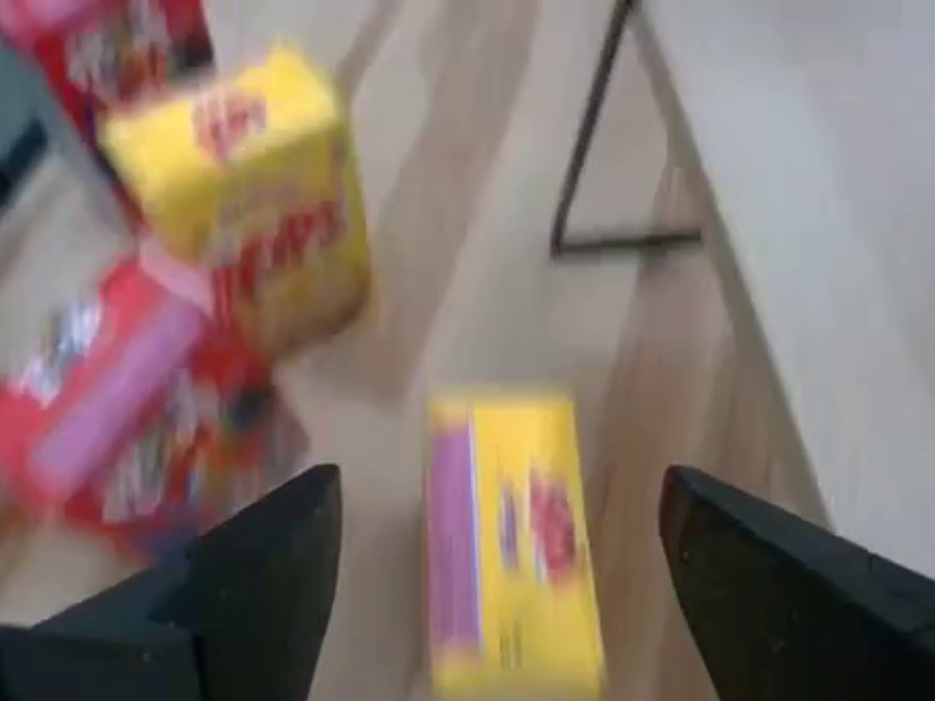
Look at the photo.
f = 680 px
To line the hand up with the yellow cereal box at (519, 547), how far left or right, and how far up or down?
0.4 inches to the right, then 1.6 inches down

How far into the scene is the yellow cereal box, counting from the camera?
Approximately 6.5 inches

